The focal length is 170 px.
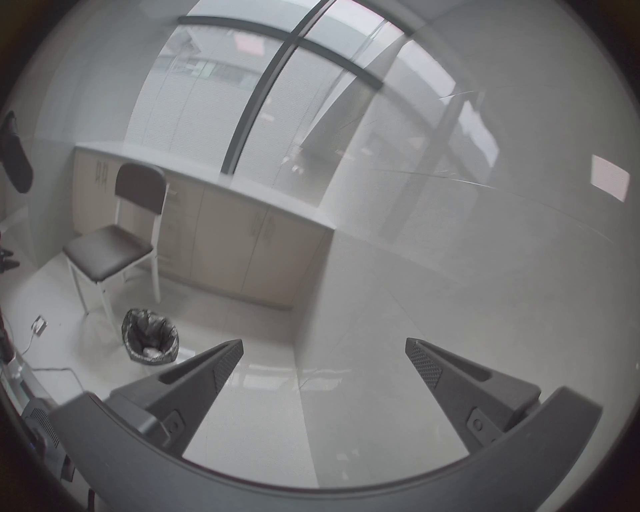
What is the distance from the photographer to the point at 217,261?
1003mm

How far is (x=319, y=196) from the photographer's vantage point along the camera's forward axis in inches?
57.66

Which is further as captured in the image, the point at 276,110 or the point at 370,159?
the point at 276,110

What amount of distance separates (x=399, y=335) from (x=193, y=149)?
173.4 centimetres

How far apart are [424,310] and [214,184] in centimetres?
104.7

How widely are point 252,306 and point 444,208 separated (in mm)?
1317

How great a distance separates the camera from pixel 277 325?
1207mm

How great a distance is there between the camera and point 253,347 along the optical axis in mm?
958

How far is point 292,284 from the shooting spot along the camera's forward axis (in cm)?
119.1

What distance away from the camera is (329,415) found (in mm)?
542

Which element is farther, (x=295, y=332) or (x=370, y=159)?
(x=295, y=332)

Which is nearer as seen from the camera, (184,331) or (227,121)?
(184,331)

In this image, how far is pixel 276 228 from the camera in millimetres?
989

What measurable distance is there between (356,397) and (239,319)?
920mm

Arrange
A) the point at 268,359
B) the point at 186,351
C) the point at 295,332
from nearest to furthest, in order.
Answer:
the point at 186,351
the point at 268,359
the point at 295,332

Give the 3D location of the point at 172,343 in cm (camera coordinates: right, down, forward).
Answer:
(-60.4, 35.4, 51.7)

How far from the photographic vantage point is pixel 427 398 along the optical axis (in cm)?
28.8

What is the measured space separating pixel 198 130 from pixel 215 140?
179 mm

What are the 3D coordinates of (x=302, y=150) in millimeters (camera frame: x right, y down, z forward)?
(-150, -851, 1258)

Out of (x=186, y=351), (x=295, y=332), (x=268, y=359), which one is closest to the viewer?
(x=186, y=351)

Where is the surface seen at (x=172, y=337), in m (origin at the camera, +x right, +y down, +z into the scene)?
(-0.618, 0.339, 0.540)

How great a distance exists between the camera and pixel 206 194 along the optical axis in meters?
0.81

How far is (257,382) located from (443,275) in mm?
987
